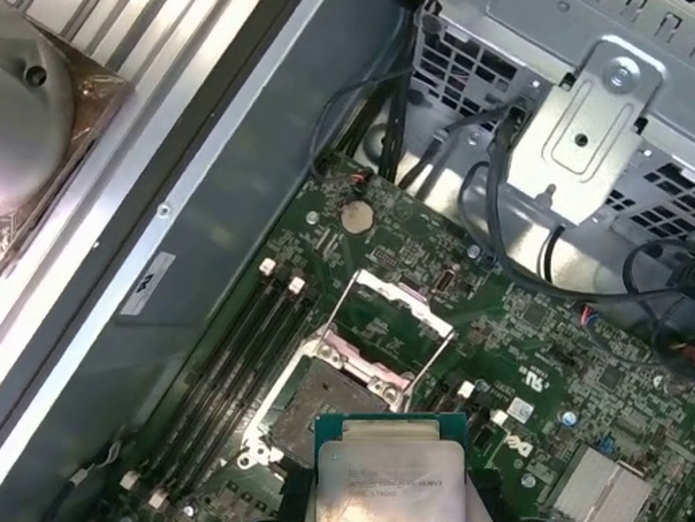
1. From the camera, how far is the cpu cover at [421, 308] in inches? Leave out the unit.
12.4
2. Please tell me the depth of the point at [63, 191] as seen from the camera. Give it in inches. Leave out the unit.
14.4
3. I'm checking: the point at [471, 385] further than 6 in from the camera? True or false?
true
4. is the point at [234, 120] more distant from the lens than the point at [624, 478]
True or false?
false
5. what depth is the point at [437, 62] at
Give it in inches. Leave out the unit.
11.8
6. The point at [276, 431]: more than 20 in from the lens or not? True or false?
false
